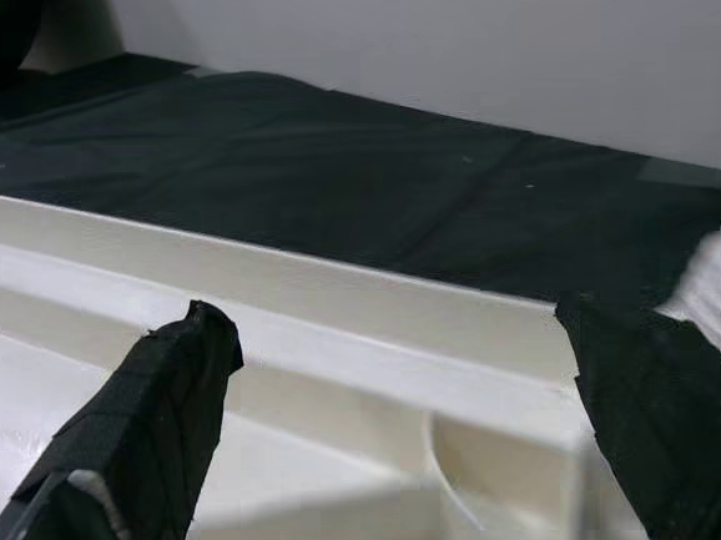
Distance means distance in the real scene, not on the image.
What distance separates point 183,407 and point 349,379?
0.387ft

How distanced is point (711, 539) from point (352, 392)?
132 mm

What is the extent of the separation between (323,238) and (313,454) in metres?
0.169

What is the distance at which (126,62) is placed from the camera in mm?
837

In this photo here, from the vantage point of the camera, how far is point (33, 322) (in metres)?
0.247

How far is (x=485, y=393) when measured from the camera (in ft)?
0.584

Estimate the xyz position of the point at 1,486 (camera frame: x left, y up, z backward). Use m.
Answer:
(0.122, -0.074, -0.172)

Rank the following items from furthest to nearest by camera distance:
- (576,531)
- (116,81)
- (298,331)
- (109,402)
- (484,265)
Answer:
(116,81) → (484,265) → (298,331) → (576,531) → (109,402)

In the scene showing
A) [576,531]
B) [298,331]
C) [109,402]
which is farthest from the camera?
[298,331]

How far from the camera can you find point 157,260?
24.8 centimetres

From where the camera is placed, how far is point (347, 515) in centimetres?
15.7

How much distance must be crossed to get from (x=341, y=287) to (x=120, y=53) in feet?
2.734

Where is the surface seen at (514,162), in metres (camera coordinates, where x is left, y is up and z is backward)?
(-0.126, 0.088, -0.413)

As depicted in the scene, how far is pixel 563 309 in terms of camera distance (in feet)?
0.343

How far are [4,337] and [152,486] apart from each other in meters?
0.230

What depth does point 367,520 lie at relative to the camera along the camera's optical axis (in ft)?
0.508

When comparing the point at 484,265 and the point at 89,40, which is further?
the point at 89,40

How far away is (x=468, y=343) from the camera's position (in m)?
0.188

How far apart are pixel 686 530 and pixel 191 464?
0.232 ft

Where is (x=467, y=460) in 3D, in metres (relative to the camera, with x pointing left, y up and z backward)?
(-0.034, -0.061, -0.161)

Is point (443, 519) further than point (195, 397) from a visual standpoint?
Yes

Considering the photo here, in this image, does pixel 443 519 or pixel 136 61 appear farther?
pixel 136 61

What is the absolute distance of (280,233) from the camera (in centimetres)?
33.1
